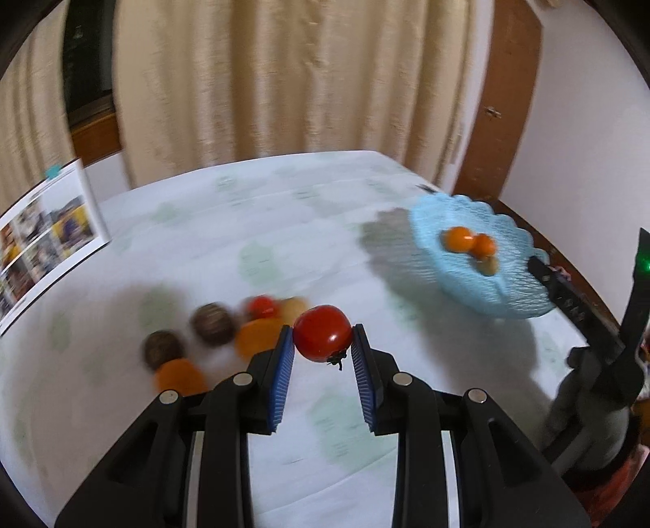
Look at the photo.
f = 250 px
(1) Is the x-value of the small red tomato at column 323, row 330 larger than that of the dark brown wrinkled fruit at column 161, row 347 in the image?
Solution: yes
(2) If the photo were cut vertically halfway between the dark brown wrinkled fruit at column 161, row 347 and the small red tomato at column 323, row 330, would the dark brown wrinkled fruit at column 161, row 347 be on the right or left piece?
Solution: left
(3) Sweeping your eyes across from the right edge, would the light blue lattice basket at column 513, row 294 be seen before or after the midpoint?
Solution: before
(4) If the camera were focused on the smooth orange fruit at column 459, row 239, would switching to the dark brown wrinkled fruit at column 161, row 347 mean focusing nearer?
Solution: yes
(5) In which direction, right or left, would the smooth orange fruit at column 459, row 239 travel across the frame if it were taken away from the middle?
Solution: right
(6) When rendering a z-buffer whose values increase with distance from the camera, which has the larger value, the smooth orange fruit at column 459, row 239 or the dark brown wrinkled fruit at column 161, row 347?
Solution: the smooth orange fruit
